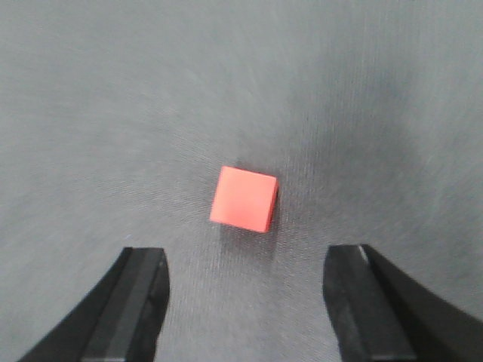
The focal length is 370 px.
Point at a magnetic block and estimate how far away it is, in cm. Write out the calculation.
Location: (245, 195)
Edges: (215, 193), (273, 205)
Apparent size = √((273 − 215)² + (205 − 193)²) = 59 px
Real size ≈ 3.5 cm
Distance = focal length × real size ÷ apparent size = 370 × 3.5 ÷ 59 = 21.9 cm
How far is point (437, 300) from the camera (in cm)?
8.4
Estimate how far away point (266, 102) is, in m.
0.26
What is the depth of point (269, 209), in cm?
21.9
